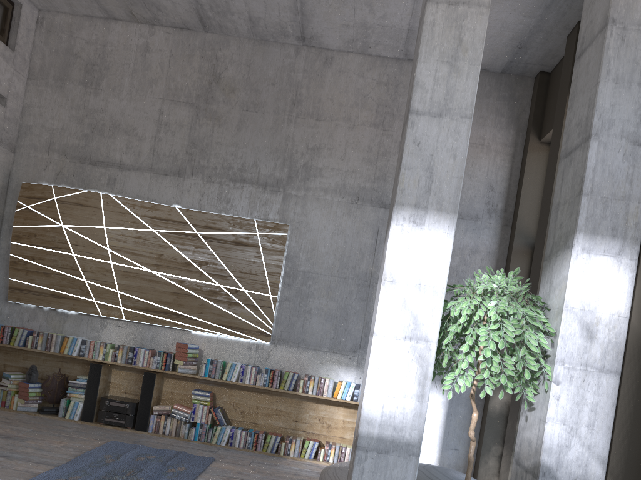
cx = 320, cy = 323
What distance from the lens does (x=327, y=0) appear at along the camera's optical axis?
234 inches

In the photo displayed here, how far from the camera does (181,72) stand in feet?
23.1

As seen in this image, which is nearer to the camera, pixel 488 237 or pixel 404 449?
pixel 404 449

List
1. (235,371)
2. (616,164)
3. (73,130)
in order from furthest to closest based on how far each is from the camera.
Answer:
(73,130), (235,371), (616,164)

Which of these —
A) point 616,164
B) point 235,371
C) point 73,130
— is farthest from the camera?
point 73,130

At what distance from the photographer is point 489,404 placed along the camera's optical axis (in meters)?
6.62

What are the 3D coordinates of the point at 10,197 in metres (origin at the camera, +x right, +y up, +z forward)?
(-4.01, 1.62, 7.09)

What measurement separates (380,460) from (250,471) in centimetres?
265

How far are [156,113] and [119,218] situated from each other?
1467 mm

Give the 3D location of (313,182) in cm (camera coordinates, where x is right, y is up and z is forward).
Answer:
(-8, 178, 694)

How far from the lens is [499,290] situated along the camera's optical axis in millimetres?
3516

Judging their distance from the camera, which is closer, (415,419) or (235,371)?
(415,419)

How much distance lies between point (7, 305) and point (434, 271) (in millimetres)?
5961

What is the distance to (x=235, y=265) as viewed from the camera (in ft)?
22.7

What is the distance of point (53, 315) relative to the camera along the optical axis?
7.04 m

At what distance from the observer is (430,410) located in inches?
269

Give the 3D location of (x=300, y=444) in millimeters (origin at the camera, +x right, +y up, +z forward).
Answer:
(-238, -1467, 6616)

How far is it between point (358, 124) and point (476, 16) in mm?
3518

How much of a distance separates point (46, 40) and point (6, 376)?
4.35 metres

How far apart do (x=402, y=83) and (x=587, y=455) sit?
17.2 feet

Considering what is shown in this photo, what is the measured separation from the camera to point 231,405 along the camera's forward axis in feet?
22.7

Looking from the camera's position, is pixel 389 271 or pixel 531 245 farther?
pixel 531 245

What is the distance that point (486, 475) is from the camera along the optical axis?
661 cm
